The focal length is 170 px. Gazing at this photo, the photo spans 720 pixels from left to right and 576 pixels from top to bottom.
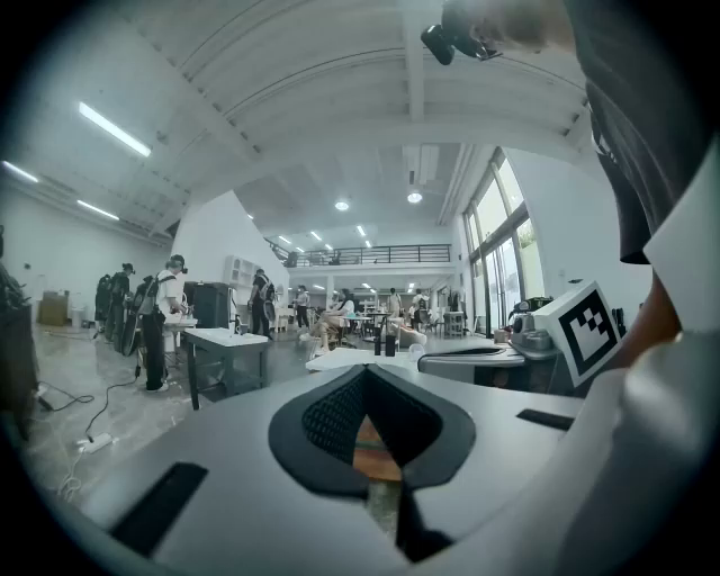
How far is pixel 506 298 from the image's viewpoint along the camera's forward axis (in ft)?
10.47

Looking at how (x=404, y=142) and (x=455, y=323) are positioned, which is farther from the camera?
(x=455, y=323)

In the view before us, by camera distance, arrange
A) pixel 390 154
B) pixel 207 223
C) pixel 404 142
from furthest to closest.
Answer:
pixel 390 154, pixel 207 223, pixel 404 142

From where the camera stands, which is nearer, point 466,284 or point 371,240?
point 466,284

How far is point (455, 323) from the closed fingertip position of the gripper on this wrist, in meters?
5.21

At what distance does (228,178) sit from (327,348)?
9.820ft

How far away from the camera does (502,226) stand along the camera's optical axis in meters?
3.06

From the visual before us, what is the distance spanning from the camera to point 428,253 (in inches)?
251.10

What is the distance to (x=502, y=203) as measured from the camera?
10.055ft

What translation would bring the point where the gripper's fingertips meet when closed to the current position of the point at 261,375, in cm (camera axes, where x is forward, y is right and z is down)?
(113.0, -86.6, 72.3)

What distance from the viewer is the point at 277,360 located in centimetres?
220.3

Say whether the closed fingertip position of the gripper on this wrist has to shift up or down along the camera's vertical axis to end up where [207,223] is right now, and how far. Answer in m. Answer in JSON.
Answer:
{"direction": "up", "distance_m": 1.378}

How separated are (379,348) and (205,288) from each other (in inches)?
111.35

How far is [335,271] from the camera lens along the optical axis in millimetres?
6479

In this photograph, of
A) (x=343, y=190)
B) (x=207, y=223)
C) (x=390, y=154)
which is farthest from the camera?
(x=343, y=190)

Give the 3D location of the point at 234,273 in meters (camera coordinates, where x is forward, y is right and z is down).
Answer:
(3.538, -3.054, -0.273)

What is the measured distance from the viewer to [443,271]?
596.3 cm

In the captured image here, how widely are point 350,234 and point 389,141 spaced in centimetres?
591.8

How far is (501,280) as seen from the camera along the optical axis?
3.42 m

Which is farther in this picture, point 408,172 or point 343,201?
point 343,201

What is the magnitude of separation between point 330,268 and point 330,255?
63.5 cm

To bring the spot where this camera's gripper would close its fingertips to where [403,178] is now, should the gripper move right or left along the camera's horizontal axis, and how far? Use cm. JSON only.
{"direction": "right", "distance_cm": 139.0}

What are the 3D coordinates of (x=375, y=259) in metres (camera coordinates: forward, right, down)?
(6.657, 0.548, -1.031)

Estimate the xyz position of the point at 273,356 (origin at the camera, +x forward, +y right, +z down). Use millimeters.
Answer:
(2398, -1380, 1122)

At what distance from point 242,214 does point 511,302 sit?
22.685 feet

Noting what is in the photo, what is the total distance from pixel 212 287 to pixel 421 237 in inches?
268.24

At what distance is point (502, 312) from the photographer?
131.70 inches
